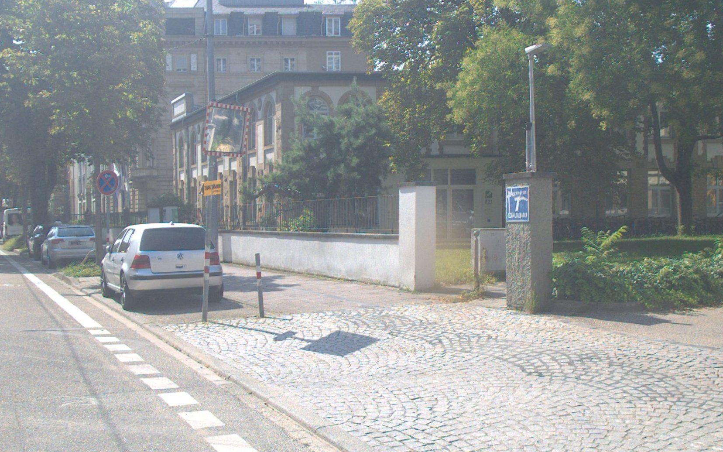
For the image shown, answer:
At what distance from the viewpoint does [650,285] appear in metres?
10.3

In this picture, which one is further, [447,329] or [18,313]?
[18,313]

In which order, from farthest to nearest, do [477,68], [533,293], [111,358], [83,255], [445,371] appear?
1. [83,255]
2. [477,68]
3. [533,293]
4. [111,358]
5. [445,371]

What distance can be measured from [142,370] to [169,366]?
1.17ft

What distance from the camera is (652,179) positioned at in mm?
35084

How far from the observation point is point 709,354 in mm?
7133

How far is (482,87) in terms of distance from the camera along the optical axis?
19.5 metres

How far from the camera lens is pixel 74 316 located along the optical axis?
1146cm

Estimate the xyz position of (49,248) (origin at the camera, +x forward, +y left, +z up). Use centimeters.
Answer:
(2415, 1068, -71)

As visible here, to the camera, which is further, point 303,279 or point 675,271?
point 303,279

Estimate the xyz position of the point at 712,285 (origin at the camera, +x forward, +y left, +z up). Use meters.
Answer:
(10.86, -5.43, -0.88)

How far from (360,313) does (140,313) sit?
3840 millimetres

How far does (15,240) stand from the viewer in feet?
157

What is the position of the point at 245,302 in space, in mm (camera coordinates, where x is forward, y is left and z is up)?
(12423, 2042, -1280)

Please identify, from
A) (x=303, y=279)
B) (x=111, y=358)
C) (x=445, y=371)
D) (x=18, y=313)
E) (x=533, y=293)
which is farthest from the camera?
(x=303, y=279)

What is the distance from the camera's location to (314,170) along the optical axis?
92.0ft

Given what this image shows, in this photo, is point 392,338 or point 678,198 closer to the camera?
point 392,338

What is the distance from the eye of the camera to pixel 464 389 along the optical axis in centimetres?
634

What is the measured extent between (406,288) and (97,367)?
6722 mm

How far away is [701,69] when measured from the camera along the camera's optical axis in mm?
14088

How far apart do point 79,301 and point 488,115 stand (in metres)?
11.9

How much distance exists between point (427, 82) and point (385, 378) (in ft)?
77.6

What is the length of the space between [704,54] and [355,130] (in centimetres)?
1427
